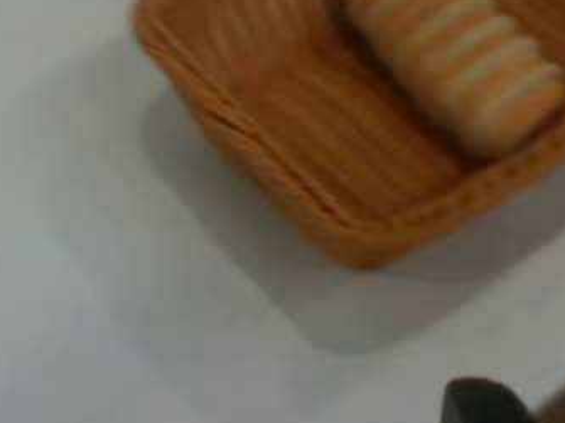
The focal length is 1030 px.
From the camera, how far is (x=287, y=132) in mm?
574

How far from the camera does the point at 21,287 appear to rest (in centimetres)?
53.5

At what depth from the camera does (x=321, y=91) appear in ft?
1.93

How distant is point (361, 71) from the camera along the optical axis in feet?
1.96

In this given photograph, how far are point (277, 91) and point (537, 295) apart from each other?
18.1 cm

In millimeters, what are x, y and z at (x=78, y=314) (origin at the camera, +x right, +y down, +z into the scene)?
(-105, 53, 525)

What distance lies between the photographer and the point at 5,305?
0.53m

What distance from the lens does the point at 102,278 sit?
0.54m

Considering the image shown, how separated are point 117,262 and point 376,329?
0.14m

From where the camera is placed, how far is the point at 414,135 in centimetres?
57.0

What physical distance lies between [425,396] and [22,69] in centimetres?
30.9

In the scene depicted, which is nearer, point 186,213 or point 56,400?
point 56,400

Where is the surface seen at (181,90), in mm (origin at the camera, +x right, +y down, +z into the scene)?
(-49, -60, 503)

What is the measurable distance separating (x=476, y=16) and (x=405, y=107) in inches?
2.51

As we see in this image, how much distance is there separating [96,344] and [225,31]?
18.5 centimetres

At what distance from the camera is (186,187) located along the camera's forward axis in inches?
22.34

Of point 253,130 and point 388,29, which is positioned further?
point 388,29

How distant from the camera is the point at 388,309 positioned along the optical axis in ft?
1.72

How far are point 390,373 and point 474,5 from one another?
0.20 m

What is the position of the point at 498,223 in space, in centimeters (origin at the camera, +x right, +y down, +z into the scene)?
(11.3, 0.6, 55.2)

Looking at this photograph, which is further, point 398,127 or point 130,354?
point 398,127
